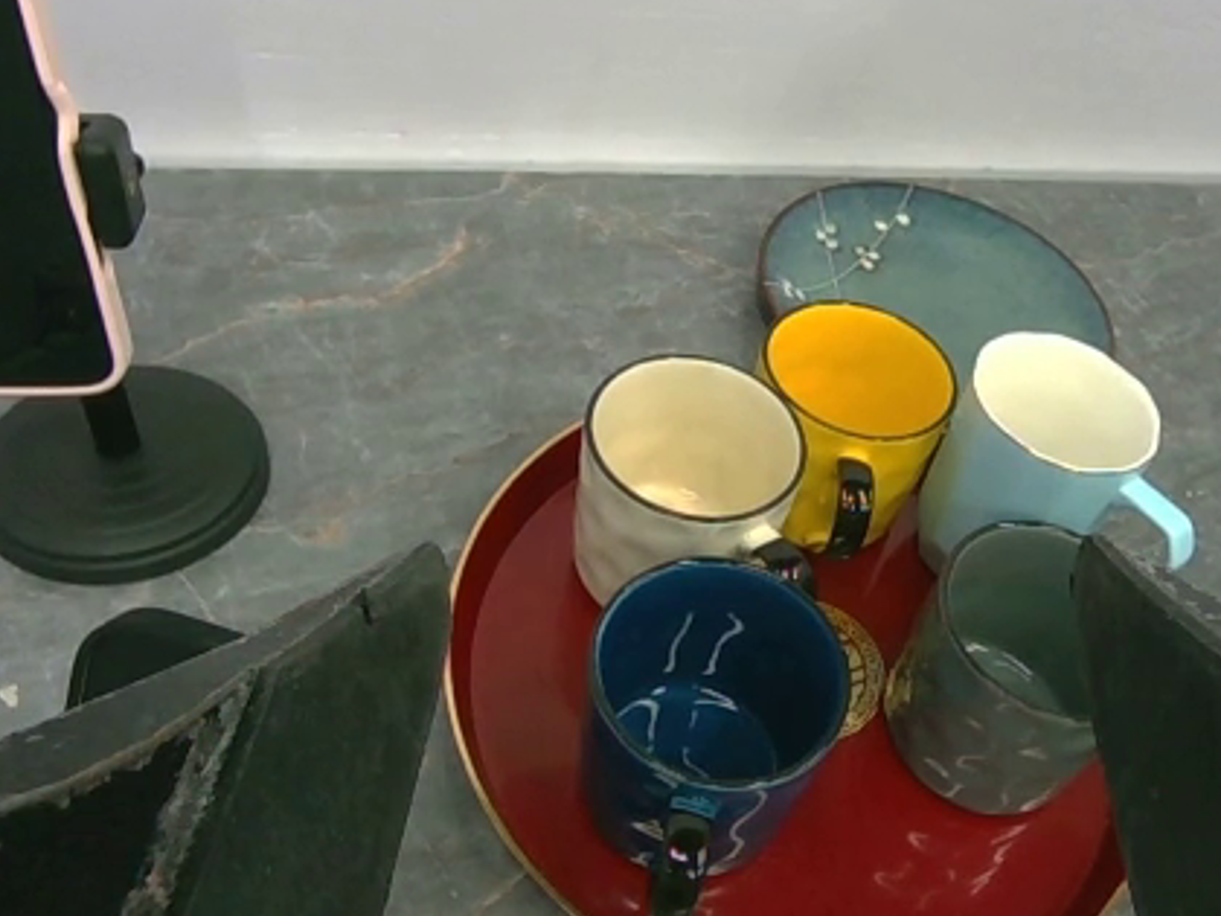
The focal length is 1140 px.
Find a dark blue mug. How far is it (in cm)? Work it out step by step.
Position in the image: (713, 661)
Opposite edges: (609, 842), (782, 583)
Apparent size = sqrt((782 - 609)**2 + (842 - 583)**2) = 311 px
Physical size ~ 10.9 cm
Distance = focal length * physical size / apparent size = 1140 * 10.9 / 311 = 40.0 cm
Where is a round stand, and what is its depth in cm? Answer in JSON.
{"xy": [106, 492], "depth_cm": 45.7}
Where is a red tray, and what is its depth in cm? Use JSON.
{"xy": [893, 902], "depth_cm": 42.6}
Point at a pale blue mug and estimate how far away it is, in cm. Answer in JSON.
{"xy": [1056, 428], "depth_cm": 49.2}
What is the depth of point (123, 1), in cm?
58.9
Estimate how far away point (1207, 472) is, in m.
0.640
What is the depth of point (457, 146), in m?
0.702
